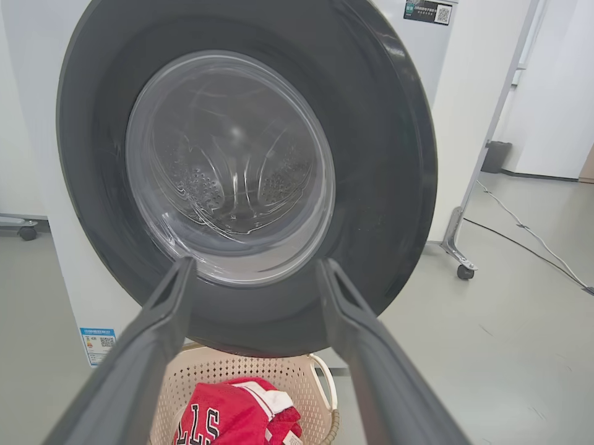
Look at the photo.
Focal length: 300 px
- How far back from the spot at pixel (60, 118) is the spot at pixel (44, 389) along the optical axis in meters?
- 0.10m
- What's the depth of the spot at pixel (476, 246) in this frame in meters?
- 1.46m
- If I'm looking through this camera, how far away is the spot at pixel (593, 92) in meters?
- 2.35m
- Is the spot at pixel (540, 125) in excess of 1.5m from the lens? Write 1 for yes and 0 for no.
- 1
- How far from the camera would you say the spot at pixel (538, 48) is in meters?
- 2.23m
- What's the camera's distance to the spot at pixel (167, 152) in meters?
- 0.43m
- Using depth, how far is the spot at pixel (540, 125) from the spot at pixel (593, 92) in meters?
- 0.41m
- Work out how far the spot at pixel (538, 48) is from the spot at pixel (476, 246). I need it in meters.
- 1.74m
